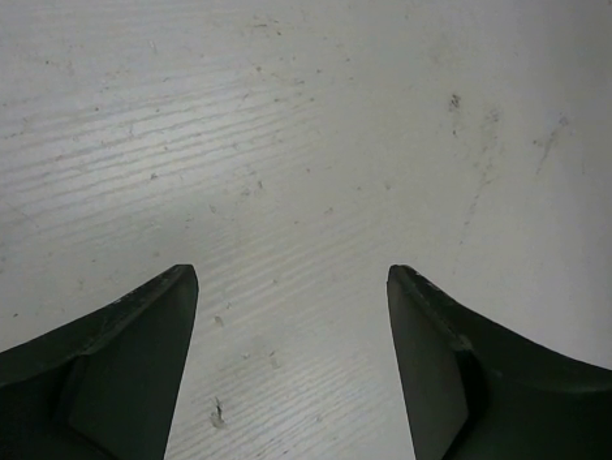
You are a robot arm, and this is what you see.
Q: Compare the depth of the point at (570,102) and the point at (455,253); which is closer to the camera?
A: the point at (455,253)
